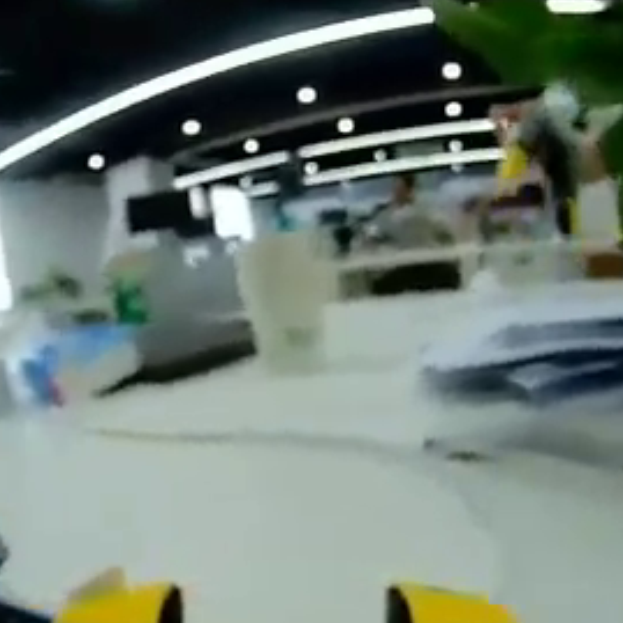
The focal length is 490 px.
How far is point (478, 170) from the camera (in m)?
4.951
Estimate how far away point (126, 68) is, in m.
3.582
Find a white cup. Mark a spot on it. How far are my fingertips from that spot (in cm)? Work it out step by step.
Where the fingertips would meet: at (318, 567), depth: about 12.8 cm
White cup: at (281, 267), depth: about 43.6 cm
Forward = object depth - fingertip depth = 43.6 - 12.8 = 30.8 cm
Right of the fingertips: about -0.8 cm
Down from the fingertips: about -14.4 cm
Straight-line distance = sqrt(forward^2 + right^2 + down^2) = sqrt(30.8^2 + (-0.8)^2 + (-14.4)^2) = 34.0 cm
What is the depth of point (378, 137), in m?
5.032
